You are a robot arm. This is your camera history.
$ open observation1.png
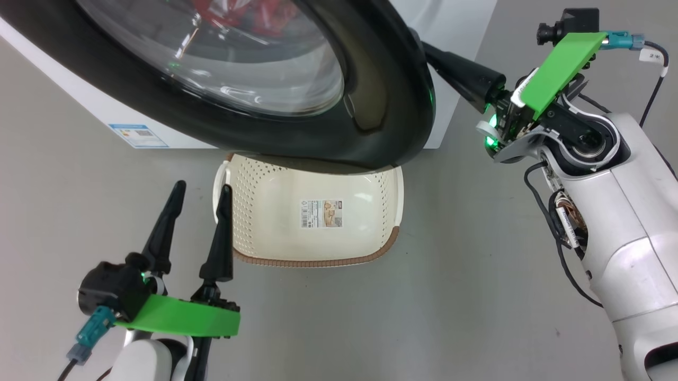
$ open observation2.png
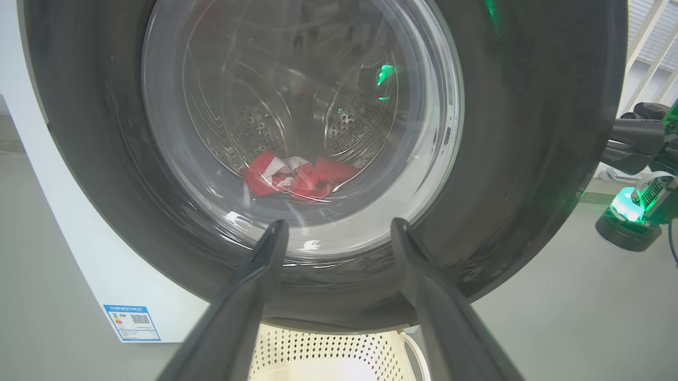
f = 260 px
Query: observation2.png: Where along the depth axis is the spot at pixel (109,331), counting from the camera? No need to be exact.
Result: About 51cm.
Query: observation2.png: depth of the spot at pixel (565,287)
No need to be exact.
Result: About 86cm.
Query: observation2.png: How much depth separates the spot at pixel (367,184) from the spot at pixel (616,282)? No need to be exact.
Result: About 53cm.
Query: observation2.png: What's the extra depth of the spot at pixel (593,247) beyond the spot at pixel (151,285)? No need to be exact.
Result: About 69cm.
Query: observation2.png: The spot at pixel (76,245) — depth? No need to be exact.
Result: About 35cm.
